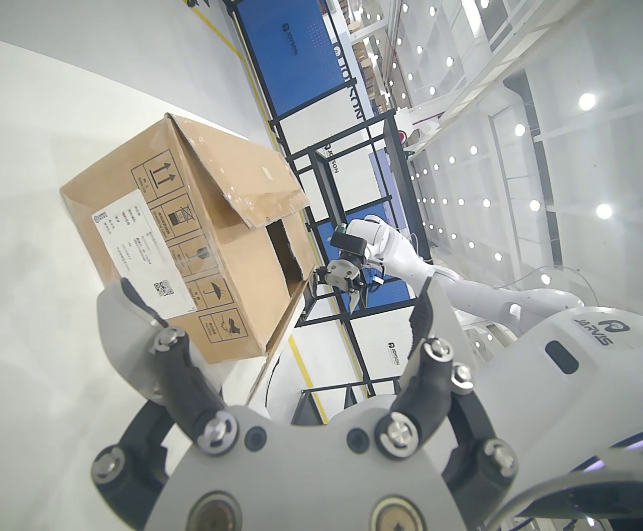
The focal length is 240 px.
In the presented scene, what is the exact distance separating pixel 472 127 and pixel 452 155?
0.833m

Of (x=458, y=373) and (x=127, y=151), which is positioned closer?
(x=458, y=373)

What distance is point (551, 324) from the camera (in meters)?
0.372

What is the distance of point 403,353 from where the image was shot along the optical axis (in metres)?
3.497

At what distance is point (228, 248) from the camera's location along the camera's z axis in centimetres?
22.3

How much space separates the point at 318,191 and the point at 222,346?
3.149 metres

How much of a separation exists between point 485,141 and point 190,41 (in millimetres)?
5877

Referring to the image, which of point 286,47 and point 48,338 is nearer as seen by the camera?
point 48,338

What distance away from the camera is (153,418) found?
2.94 inches

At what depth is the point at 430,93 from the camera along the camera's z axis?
5.439m

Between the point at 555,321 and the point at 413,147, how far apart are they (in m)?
7.026

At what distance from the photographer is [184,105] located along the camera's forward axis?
57.58 inches

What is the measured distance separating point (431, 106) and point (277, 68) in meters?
4.329

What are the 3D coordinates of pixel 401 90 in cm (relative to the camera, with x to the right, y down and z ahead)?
(229.8, -436.0, 564.5)

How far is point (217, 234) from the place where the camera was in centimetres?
21.2

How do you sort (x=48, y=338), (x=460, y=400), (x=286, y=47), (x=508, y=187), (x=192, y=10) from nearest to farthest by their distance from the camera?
(x=460, y=400), (x=48, y=338), (x=192, y=10), (x=286, y=47), (x=508, y=187)

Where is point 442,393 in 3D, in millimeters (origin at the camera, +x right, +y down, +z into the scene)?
(37, 34, 65)

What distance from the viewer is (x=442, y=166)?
6.115m

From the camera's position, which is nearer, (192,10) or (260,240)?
(260,240)

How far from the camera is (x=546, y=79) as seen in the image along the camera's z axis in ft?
11.847

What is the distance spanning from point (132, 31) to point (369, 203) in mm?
2634

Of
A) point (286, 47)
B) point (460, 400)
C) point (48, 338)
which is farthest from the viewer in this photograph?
point (286, 47)

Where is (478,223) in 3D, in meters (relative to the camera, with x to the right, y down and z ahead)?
(4.201, -1.131, 5.728)
